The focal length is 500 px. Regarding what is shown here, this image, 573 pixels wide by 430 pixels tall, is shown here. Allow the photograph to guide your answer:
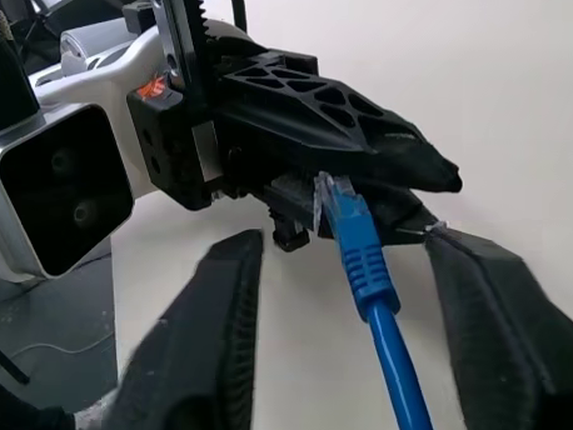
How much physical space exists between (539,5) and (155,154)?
0.840 feet

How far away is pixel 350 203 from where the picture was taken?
11.3cm

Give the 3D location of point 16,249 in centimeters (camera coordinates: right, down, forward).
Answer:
(-7.3, 0.9, 13.5)

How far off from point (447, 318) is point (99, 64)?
0.508 ft

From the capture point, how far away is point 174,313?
71 millimetres

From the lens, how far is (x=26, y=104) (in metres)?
0.139

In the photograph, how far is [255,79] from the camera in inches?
5.69

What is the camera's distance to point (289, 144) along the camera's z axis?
0.130 metres

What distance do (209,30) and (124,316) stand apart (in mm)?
156

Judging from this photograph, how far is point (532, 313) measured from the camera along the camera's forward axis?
0.066 metres

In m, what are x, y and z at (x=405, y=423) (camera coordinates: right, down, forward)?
(0.020, 0.035, 0.083)

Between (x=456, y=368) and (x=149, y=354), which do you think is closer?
(x=149, y=354)

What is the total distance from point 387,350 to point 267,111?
0.249 feet

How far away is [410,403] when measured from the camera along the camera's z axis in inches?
3.33

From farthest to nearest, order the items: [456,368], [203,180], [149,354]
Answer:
1. [203,180]
2. [456,368]
3. [149,354]

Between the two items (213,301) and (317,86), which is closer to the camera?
(213,301)

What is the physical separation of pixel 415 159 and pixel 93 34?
15.1 cm

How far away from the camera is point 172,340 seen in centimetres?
6.5

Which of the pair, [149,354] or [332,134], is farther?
[332,134]

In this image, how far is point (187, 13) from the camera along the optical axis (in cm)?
13.9

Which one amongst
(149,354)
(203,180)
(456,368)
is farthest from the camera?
(203,180)

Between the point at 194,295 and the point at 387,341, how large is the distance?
0.131 feet

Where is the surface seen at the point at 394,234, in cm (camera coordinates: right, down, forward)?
(2.7, 0.5, 12.2)
